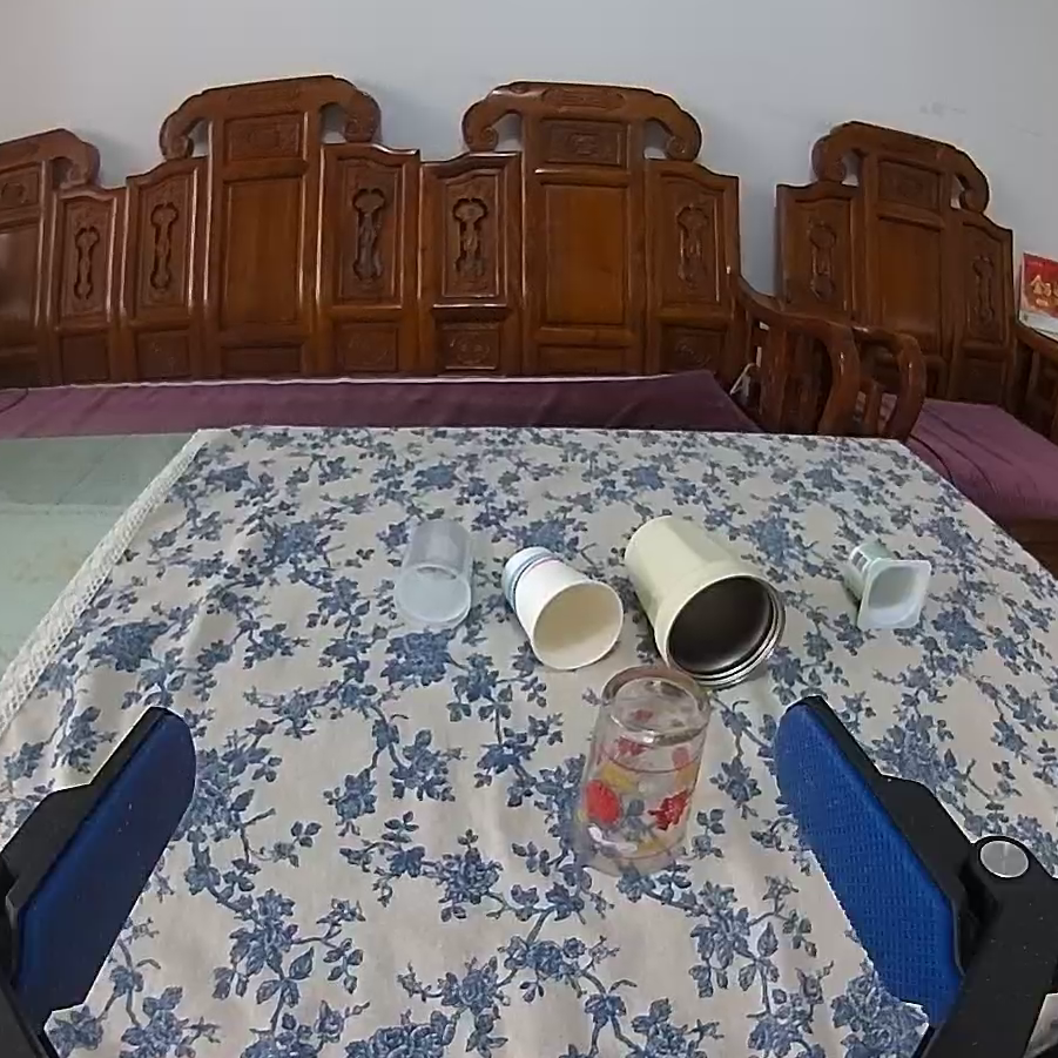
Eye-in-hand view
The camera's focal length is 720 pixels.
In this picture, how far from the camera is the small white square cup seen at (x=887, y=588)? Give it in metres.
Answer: 0.537 metres
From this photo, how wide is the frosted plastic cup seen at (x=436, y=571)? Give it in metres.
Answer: 0.055 metres
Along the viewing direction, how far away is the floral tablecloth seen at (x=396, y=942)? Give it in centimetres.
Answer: 31.1 centimetres
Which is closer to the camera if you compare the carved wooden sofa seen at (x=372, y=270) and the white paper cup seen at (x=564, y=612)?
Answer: The white paper cup
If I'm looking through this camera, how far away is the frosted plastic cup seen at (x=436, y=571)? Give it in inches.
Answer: 21.4 inches
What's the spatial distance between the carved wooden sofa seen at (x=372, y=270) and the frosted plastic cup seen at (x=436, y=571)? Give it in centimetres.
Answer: 112.4 centimetres
